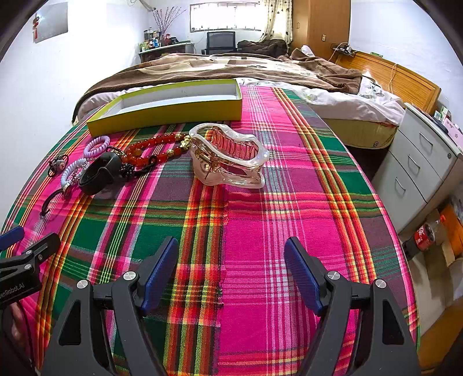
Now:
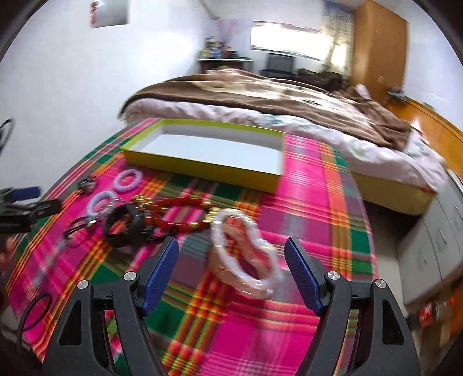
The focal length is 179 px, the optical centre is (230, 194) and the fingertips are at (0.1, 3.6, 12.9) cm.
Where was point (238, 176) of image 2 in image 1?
[202, 111]
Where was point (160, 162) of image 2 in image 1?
[125, 121]
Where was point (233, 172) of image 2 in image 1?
[196, 108]
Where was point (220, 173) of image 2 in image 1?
[184, 113]
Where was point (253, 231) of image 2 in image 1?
[230, 131]
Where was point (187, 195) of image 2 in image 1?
[157, 136]
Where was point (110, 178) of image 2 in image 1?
[78, 153]
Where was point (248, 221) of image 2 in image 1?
[223, 125]
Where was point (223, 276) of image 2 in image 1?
[212, 178]
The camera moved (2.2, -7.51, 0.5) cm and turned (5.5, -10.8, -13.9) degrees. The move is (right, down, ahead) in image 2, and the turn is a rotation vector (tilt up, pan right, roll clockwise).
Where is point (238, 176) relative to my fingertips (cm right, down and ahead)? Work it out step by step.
Match in image 1: (202, 111)
Lens distortion: too large to triangulate
Depth by eye ~ 24.4 cm
Right of the camera = (x - centre x) * depth / focal length = (238 - 230) * 24.4 / 179 = 1.1 cm
Down from the camera = (y - centre y) * depth / focal length = (176 - 194) * 24.4 / 179 = -2.5 cm
From the fingertips = (right, down, depth) - fingertips = (1.1, -2.5, 24.4) - (0.1, 3.6, 12.9) = (1.0, -6.1, 11.5) cm
Would closing now pinch that exact spot? no
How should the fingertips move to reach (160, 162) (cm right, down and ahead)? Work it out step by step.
Match in image 1: (125, 121)
Lens distortion: too large to triangulate
Depth by eye ~ 26.8 cm
Right of the camera ~ -11.2 cm
Down from the camera ~ -5.1 cm
From the fingertips = (right, down, depth) - fingertips = (-11.2, -5.1, 26.8) - (0.1, 3.6, 12.9) = (-11.3, -8.7, 13.9) cm
Would closing now pinch that exact spot? no
